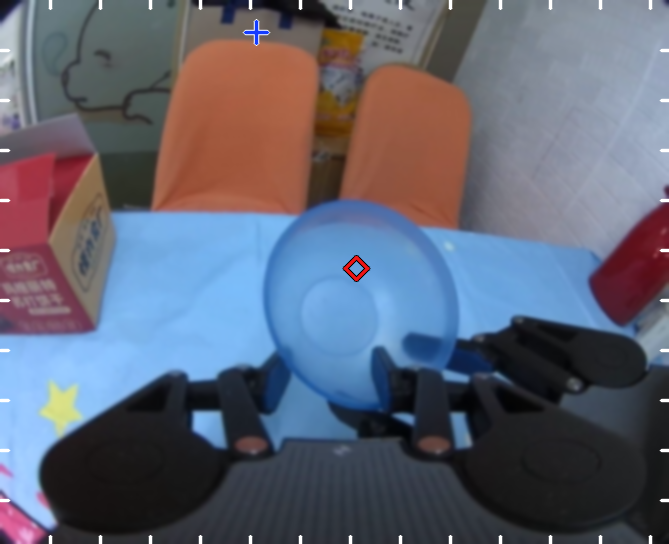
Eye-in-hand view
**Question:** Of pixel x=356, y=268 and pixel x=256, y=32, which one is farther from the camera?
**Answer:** That's pixel x=256, y=32.

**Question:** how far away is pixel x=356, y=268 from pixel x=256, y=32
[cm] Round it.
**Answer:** The distance is about 91cm.

